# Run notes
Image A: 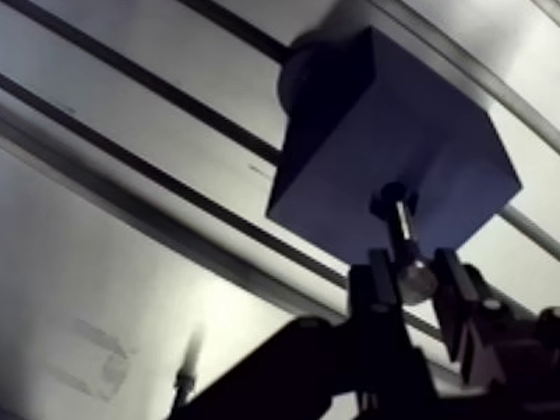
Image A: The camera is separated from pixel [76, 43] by twenty-six centimetres.
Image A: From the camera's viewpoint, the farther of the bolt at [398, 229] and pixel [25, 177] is pixel [25, 177].
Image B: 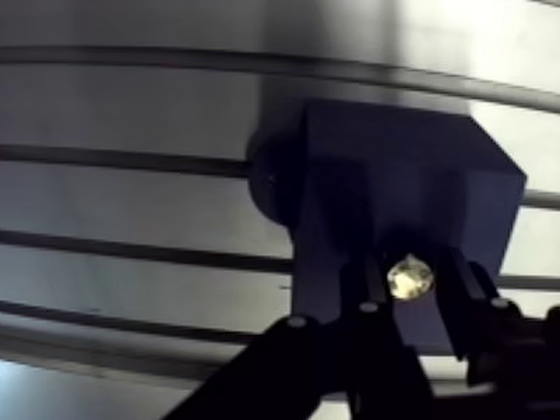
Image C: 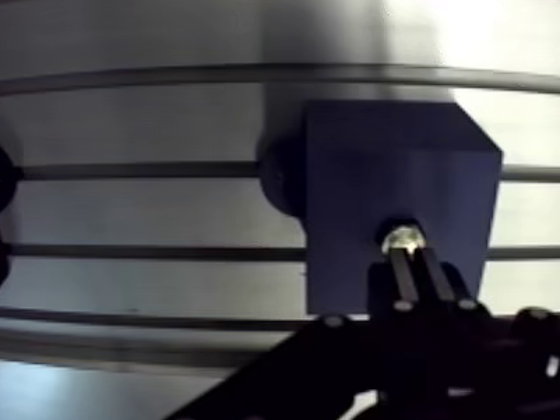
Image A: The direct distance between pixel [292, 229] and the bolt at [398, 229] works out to five centimetres.
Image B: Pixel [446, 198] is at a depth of seventeen centimetres.
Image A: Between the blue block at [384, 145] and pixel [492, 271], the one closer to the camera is the blue block at [384, 145].
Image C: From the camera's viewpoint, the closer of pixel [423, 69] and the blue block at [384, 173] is the blue block at [384, 173].
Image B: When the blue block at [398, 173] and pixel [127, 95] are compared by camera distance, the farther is pixel [127, 95].
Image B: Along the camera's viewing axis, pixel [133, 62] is twenty-three centimetres out.
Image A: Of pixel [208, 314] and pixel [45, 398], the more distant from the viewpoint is pixel [45, 398].
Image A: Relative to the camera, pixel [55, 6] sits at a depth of twenty-four centimetres.
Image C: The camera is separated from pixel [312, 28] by twenty-four centimetres.
